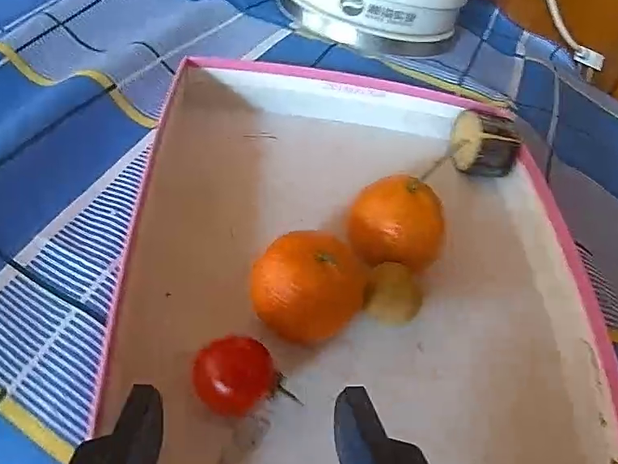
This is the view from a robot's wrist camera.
Query: Would moving the pink-rimmed tray near (170, 125) left or right bring it to the horizontal centre of the image?
a. right b. left
Result: a. right
Query: Looking through the camera, how would the pink-rimmed tray near (170, 125) have to move, left/right, up/down and forward/back, to end up at the tomato near (234, 376)?
a. right: 3.1 cm, down: 9.8 cm and back: 7.1 cm b. right: 3.1 cm, up: 9.8 cm and back: 7.1 cm c. left: 3.1 cm, up: 9.8 cm and back: 7.1 cm d. left: 3.1 cm, down: 9.8 cm and back: 7.1 cm
Result: a. right: 3.1 cm, down: 9.8 cm and back: 7.1 cm
Query: Suppose the fingers open to 4.4 cm. Is the tomato near (234, 376) too wide to slip between them?
a. No b. Yes
Result: a. No
